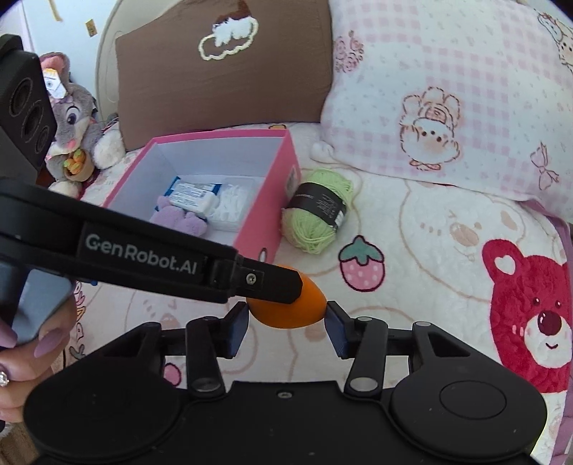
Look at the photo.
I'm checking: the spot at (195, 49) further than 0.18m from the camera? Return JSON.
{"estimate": true}
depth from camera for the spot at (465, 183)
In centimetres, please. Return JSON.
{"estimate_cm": 33.0}
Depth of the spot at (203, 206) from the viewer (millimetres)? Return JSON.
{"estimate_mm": 390}
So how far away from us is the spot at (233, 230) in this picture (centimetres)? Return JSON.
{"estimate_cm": 38.5}
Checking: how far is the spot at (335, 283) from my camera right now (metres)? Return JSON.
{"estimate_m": 0.316}
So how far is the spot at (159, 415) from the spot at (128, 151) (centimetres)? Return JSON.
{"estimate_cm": 77.3}
